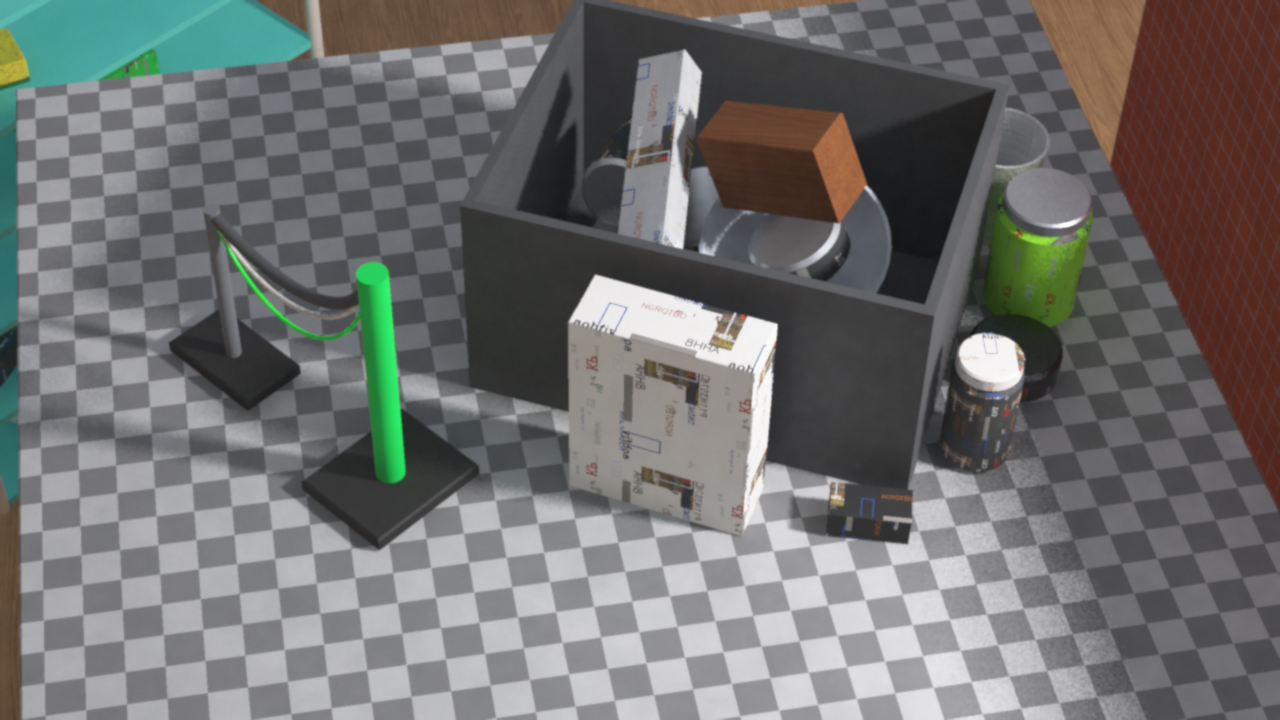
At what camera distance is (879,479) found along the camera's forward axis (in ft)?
6.566

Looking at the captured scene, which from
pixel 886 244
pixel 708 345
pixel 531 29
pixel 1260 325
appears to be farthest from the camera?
pixel 531 29

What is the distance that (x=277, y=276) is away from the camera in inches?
76.25

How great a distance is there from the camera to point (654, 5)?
3.834 meters

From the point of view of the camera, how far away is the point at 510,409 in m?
2.067

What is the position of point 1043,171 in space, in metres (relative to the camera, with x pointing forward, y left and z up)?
(2.099, -0.363, 0.169)

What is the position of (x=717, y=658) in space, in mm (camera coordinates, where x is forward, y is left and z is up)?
(1884, -63, -241)

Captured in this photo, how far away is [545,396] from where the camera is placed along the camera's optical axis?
6.761 ft

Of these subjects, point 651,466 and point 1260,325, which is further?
point 1260,325

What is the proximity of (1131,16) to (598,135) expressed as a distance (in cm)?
185.4

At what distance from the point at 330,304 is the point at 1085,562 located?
2.178 ft

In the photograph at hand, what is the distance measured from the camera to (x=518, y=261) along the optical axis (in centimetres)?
195.0

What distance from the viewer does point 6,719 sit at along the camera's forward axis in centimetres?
284.5

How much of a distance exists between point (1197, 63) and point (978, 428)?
0.667m

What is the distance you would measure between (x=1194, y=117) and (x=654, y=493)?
84.7 centimetres

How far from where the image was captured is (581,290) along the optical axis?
1.951 metres

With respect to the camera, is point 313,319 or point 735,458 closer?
point 735,458
